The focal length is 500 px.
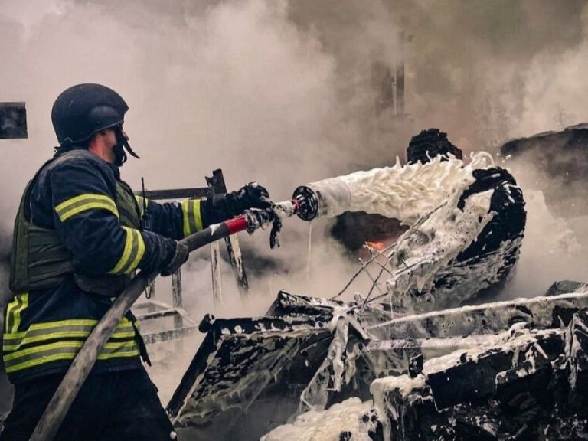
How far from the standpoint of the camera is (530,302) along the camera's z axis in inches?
111

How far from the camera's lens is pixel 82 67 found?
278 inches

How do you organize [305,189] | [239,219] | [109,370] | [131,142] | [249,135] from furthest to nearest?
1. [249,135]
2. [131,142]
3. [305,189]
4. [239,219]
5. [109,370]

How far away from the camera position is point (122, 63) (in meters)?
7.66

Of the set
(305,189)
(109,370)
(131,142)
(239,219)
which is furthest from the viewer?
(131,142)

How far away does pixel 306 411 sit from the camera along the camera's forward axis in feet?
9.55

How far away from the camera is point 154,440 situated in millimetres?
1849

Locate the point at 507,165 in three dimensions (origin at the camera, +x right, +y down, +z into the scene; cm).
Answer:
(395, -101, 926)

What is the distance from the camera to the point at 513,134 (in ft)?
33.6

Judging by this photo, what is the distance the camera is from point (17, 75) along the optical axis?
6429 mm

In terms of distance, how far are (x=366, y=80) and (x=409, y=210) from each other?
7.25 metres

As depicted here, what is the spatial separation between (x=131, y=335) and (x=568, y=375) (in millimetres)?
1750

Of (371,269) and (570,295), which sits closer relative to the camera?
(570,295)

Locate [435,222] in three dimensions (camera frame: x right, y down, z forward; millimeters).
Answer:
(1045, 14, 3697)

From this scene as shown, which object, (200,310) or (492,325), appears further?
(200,310)

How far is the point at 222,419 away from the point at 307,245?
6962mm

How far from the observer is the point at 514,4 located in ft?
29.4

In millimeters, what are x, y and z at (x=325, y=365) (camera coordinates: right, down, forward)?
(186, 869, 3001)

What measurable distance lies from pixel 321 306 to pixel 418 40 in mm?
8318

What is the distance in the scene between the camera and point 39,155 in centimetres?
676

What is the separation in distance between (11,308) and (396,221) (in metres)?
8.63

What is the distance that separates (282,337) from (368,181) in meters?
1.65

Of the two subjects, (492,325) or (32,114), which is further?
(32,114)
